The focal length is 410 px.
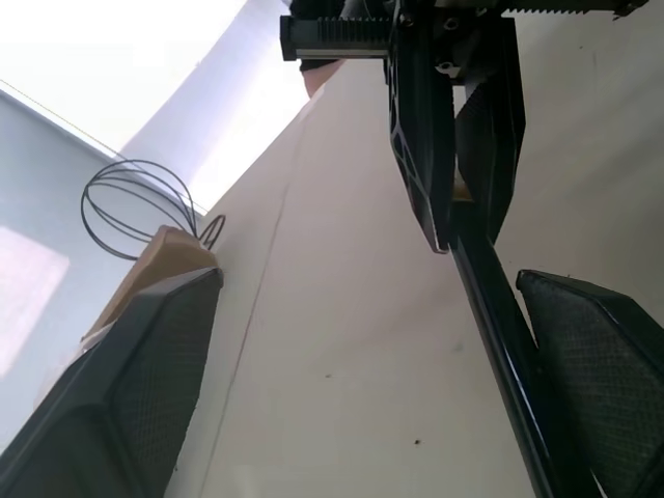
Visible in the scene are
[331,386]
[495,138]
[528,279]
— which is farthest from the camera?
[331,386]

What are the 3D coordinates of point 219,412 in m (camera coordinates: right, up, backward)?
(-0.088, -0.126, -0.318)

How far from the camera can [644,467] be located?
6.1 centimetres

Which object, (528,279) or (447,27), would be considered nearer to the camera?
(528,279)

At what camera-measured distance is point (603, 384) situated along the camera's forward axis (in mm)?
69

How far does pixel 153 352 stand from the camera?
0.066m

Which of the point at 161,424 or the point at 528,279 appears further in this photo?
the point at 528,279

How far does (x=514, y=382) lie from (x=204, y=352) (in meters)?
0.066

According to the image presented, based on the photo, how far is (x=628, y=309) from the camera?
2.74 inches

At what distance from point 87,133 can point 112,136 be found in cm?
6.4

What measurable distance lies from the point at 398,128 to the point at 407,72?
18mm

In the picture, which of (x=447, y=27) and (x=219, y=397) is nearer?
(x=447, y=27)

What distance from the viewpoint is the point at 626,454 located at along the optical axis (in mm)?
64

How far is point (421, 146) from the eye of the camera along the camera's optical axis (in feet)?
0.391

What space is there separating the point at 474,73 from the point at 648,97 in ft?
0.267

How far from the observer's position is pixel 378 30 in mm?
146

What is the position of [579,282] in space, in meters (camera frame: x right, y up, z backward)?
(0.051, -0.007, -0.084)

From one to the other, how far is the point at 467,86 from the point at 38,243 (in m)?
0.979

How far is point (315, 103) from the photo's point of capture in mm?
630

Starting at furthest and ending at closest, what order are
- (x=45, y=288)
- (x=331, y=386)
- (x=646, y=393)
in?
(x=45, y=288) > (x=331, y=386) > (x=646, y=393)

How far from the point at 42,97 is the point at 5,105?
0.282ft

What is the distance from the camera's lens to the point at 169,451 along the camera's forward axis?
2.73 inches

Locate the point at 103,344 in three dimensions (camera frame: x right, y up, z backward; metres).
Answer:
(-0.036, -0.015, -0.064)
